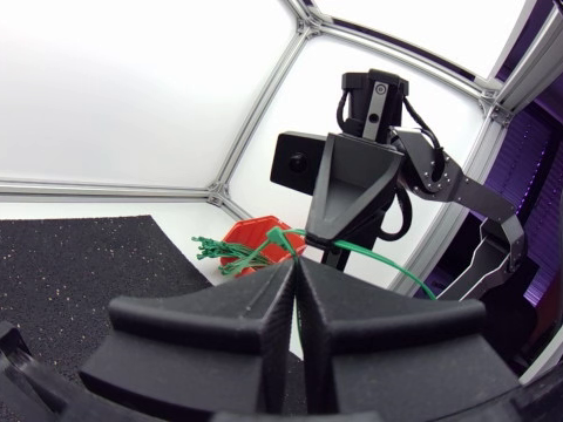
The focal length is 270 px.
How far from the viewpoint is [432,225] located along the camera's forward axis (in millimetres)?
663

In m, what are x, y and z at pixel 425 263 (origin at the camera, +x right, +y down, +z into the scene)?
(0.405, 0.156, 0.670)

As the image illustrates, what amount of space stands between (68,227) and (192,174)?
511 millimetres

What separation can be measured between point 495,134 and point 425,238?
376mm

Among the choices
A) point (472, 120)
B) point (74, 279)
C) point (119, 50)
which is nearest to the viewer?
point (74, 279)

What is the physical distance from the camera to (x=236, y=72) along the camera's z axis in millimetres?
758

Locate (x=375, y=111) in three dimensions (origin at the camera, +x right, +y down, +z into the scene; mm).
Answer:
(59, -62, 152)

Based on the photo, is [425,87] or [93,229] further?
[425,87]

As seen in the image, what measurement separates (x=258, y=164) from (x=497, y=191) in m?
2.304

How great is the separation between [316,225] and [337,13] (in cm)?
88.1

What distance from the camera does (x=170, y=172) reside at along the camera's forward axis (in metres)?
0.795

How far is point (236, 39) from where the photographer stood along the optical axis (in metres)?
0.668

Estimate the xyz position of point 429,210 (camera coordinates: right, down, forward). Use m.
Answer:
(0.432, 0.004, 0.692)

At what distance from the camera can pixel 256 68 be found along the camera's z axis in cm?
81.0

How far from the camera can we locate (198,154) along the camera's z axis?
2.794 ft

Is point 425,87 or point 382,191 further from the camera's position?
point 425,87

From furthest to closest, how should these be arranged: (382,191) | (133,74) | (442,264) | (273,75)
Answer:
1. (442,264)
2. (273,75)
3. (133,74)
4. (382,191)

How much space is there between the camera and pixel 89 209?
0.529 m

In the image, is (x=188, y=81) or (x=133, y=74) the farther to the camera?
(x=188, y=81)

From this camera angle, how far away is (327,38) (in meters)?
0.797

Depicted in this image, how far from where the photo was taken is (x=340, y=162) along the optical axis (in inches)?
6.13

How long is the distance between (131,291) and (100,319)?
0.314 feet

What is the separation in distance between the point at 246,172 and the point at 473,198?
31.21 inches
